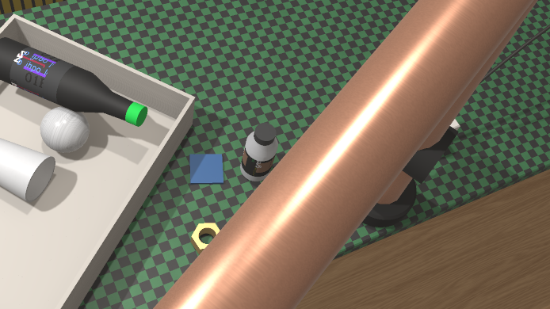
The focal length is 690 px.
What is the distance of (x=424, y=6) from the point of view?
47.3cm

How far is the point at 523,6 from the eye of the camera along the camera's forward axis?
49.0 cm

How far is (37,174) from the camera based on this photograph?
98.2cm

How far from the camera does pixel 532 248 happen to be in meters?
1.84

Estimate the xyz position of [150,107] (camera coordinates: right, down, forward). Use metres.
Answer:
(-0.194, -0.073, 1.076)

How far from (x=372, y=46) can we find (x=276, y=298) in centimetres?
88.0

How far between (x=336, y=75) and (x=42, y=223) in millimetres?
526

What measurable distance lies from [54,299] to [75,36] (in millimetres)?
438

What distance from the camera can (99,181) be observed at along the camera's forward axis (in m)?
1.00

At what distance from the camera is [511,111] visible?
46.98 inches

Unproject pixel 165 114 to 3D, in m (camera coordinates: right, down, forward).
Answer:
(-0.170, -0.062, 1.074)

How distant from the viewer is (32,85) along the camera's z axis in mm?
962

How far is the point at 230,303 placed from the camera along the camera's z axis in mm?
389

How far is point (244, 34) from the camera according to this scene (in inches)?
46.54

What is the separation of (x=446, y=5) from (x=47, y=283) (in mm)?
671

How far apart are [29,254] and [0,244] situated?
4.1cm

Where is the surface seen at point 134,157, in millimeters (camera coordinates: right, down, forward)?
(-208, 4, 1029)
